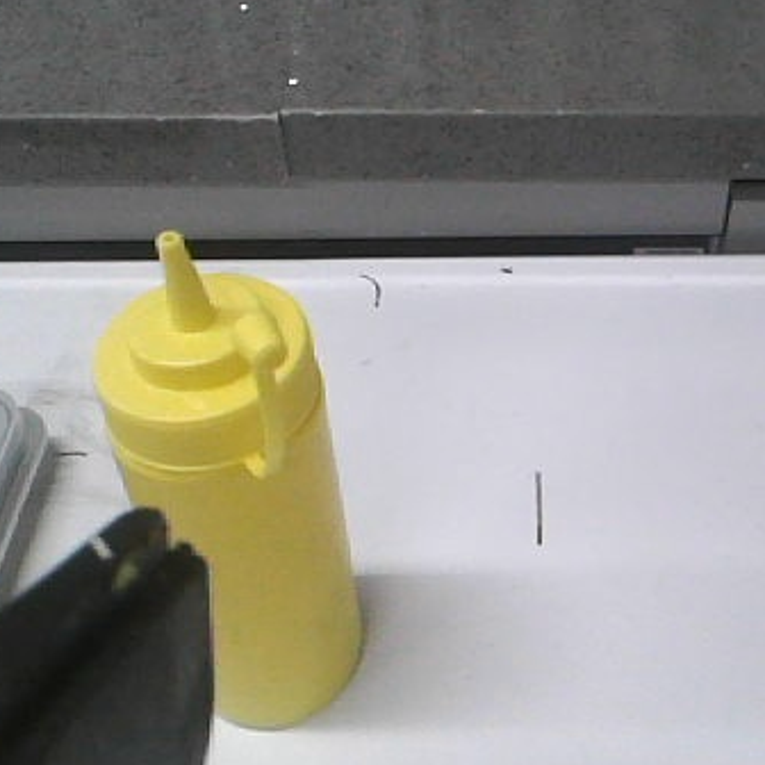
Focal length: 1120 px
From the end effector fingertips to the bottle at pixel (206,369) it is 19.8 centimeters.
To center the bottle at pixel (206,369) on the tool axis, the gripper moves 8.3 centimeters to the left and 5.7 centimeters down.
